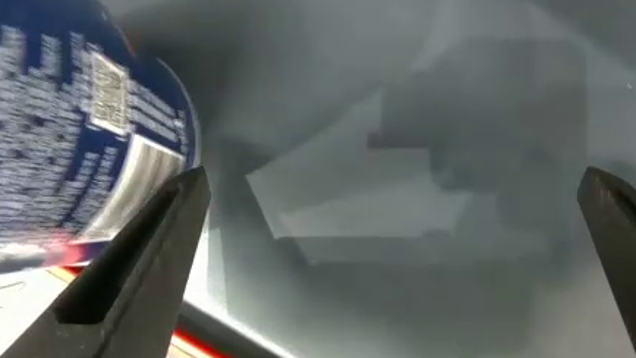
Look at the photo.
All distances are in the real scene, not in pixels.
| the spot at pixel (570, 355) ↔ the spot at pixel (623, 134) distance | 8 centimetres. |
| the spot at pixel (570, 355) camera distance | 15 centimetres. |
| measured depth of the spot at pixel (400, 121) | 15 centimetres. |
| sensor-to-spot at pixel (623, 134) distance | 16 centimetres. |
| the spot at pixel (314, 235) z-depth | 15 centimetres. |
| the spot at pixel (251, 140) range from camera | 15 centimetres. |
